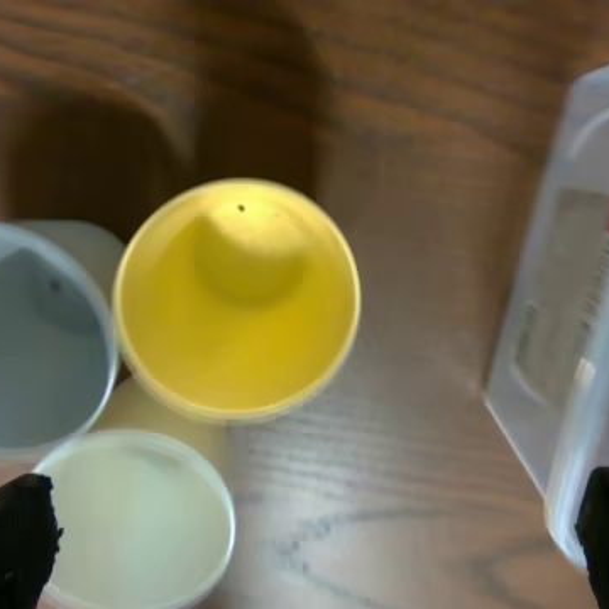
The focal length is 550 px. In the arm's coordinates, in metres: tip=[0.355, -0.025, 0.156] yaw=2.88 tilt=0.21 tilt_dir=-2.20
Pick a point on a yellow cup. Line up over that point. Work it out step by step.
Yellow cup: pixel (237, 279)
Where the gripper would land: (278, 289)
Gap right in the picture ≈ -0.019 m
Gap up in the picture ≈ 0.004 m
Picture right, in the arm's axes = (cos(yaw), sin(yaw)) = (cos(2.88), sin(2.88)) = (-0.966, 0.259)
Picture up, in the arm's axes = (-sin(yaw), cos(yaw)) = (-0.259, -0.966)
Move = gap right * picture right + gap up * picture up = -0.019 * (-0.966, 0.259) + 0.004 * (-0.259, -0.966) = (0.017, -0.009) m
Target = tip + move = (0.355, -0.025) + (0.017, -0.009) = (0.372, -0.034) m
Distance to move = sqrt(0.017^2 + (-0.009)^2) = 0.019 m
Lined up already (within 0.02 m)? 0.019 < 0.02, so yes
